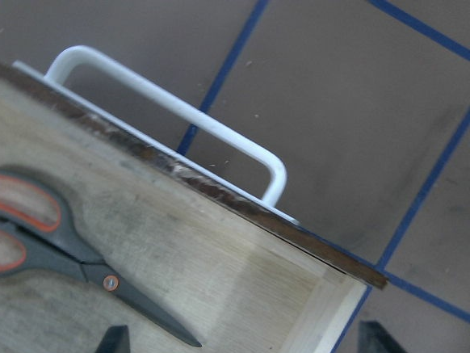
How far does the white bar handle sit to either side of the jaws (millimeters)? Reply in plain English. Answer: 98 mm to the left, approximately.
Approach-axis distance from fingertips to the white bar handle, please. In millimeters, please. Reply in plain English. Answer: 86 mm in the pointing direction.
Left/right offset of the scissors with respect to the end effector (millimeters)? Reply in plain English. Answer: Probably 140 mm to the left.
